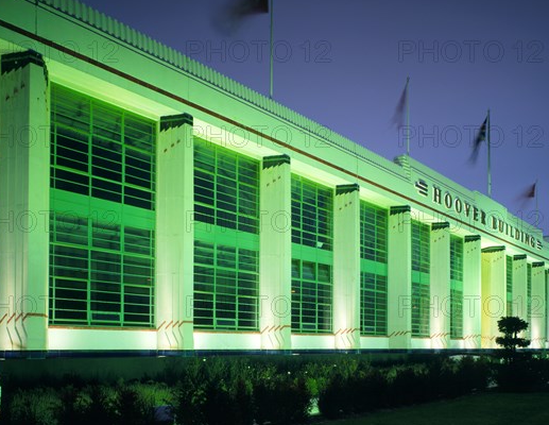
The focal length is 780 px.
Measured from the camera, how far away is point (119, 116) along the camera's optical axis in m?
29.0

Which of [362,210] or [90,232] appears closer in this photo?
[90,232]

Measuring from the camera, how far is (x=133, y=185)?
1152 inches

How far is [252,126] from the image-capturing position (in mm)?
34844

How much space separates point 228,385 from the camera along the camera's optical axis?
19.7m

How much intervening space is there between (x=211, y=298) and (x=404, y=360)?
17177 millimetres

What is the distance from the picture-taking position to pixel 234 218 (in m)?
35.4

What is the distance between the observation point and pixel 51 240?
25.6m

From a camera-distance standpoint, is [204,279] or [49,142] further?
[204,279]

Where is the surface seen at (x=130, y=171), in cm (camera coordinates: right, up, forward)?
(-537, 152, 2918)

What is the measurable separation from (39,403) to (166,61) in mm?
15672

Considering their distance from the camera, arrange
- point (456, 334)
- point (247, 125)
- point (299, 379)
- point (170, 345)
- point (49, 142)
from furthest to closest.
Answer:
point (456, 334) > point (247, 125) > point (170, 345) > point (49, 142) > point (299, 379)

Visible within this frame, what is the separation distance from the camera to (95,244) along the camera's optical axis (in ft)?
89.9

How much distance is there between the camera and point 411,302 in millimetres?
51779

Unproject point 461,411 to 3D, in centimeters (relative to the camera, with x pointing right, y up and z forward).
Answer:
(570, -608, 2385)

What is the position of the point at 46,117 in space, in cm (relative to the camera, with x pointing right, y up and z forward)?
(-700, 292, 2408)

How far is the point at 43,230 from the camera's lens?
23.6 meters

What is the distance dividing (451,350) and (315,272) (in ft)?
70.6

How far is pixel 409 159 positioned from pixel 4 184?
3396cm

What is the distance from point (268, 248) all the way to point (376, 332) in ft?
48.8

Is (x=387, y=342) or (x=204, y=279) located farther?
(x=387, y=342)

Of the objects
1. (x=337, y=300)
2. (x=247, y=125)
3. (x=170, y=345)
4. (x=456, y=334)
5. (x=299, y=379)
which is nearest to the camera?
(x=299, y=379)

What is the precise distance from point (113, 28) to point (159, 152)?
5.22m
